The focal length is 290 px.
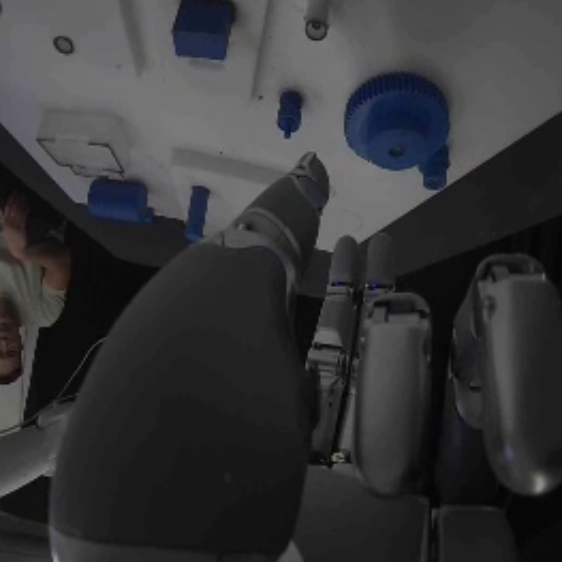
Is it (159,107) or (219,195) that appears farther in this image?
(219,195)

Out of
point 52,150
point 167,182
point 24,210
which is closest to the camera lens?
point 52,150

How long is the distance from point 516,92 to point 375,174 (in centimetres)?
11.8

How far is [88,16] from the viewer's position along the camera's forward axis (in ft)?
0.32

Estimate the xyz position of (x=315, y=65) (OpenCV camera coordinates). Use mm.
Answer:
(18, -90, 136)

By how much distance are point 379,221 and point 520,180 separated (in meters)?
0.14

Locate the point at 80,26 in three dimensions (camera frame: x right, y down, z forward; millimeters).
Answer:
(-97, -101, 102)

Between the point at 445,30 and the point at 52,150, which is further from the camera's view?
the point at 52,150

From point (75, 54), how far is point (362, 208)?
251 mm

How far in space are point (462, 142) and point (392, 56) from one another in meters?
0.08

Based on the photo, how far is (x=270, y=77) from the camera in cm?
14.8

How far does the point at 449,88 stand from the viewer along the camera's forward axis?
0.13 metres

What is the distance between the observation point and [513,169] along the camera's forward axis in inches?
6.76

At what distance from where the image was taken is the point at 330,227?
0.33 m

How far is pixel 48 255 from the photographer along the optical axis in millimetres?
915

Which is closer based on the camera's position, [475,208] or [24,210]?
[475,208]

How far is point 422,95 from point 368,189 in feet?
0.38

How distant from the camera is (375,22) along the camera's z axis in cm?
10.7

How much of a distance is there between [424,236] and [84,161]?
0.35 metres

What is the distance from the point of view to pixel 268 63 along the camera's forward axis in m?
0.14

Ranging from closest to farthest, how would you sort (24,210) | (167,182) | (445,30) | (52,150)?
(445,30) → (52,150) → (167,182) → (24,210)

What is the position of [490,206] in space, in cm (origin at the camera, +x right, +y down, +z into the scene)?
(19.2, -5.7, 22.4)

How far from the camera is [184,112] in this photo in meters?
0.18
